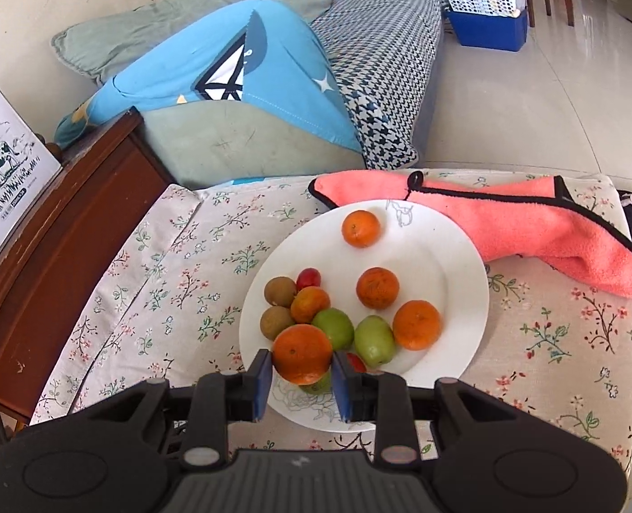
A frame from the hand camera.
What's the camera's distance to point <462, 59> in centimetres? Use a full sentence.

Relative to the camera, point <462, 59> sits at a depth of 122.2 centimeters.

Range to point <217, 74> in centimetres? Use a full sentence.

The camera's distance to point <217, 74> comes out to 34.1 centimeters.

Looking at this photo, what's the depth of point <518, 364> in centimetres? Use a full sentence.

From the lens, point <518, 364> is about 19.1 centimeters away.

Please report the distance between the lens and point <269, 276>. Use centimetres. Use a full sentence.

In this image, the depth of point <269, 276> is roughly 30.9 centimeters.

